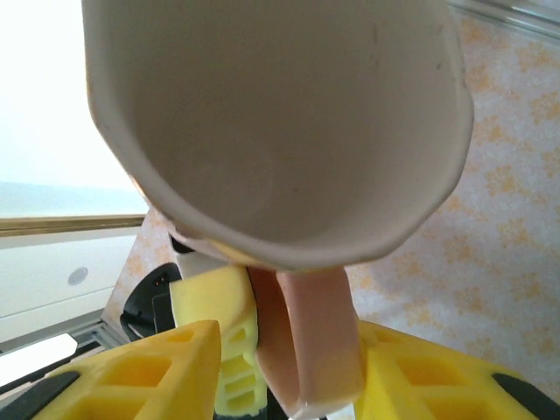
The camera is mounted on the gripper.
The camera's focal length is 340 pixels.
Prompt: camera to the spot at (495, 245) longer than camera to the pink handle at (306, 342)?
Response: Yes.

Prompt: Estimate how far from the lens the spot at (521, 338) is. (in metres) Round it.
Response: Somewhere near 0.59 m.

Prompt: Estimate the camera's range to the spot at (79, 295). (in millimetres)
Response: The camera is 2411 mm from the spot at (79, 295).

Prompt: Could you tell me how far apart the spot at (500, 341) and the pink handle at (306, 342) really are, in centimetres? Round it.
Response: I'd say 69 cm.

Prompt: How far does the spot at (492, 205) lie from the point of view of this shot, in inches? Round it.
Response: Maybe 24 in.

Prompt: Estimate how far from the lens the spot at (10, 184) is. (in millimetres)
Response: That's 1563 mm.

